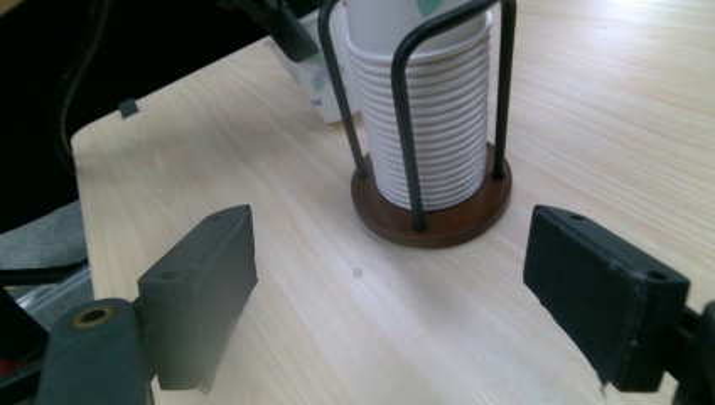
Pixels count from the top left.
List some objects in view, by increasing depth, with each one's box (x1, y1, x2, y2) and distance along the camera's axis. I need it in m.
cup holder rack: [319, 0, 516, 248], 0.215 m
white paper cup: [265, 2, 359, 123], 0.282 m

